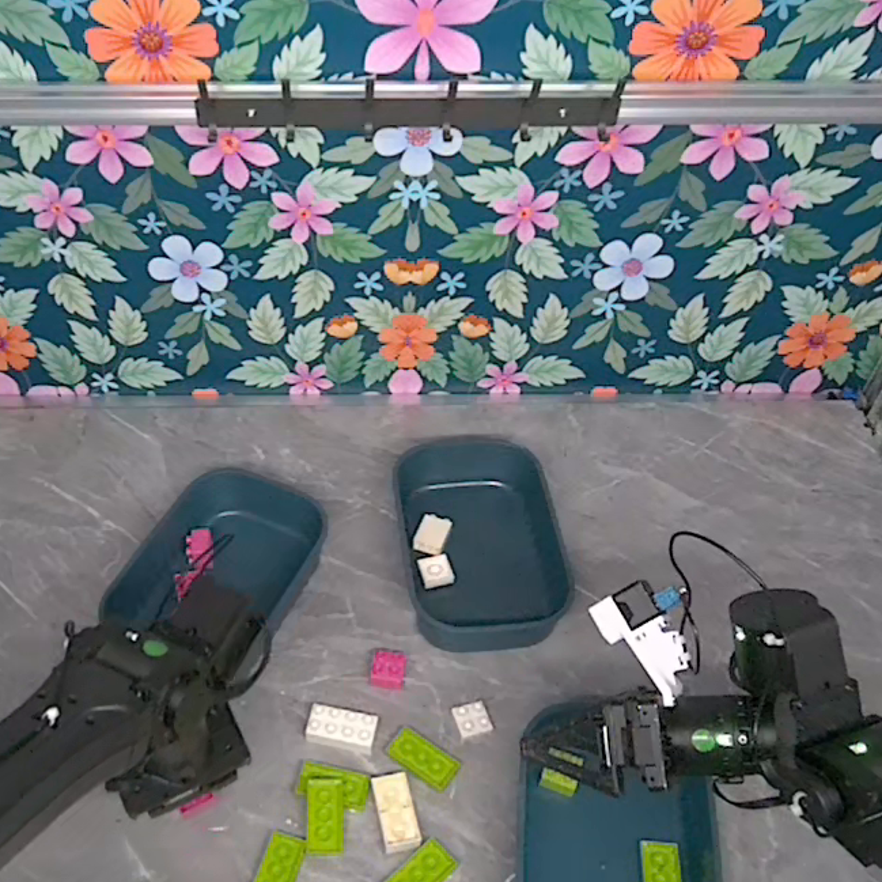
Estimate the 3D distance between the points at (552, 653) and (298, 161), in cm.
56.0
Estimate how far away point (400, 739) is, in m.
0.94
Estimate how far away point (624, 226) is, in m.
1.07
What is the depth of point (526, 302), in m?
1.15
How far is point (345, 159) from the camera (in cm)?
101.3
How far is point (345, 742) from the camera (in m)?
0.93
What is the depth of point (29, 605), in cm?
103.8
